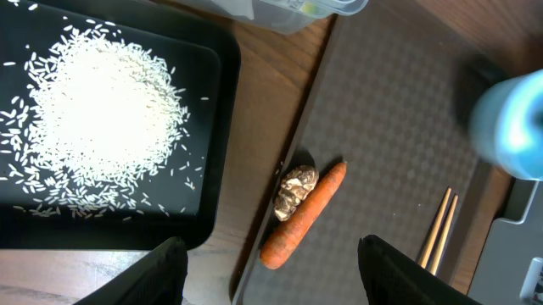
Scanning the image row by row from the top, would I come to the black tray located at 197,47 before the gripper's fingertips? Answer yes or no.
Yes.
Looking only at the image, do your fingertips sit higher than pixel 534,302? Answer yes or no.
Yes.
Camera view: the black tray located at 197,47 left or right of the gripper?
Left.
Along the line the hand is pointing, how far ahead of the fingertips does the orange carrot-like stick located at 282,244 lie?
13.1 centimetres.
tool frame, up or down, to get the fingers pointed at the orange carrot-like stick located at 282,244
Down.
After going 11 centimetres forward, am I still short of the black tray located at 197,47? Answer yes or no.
Yes.
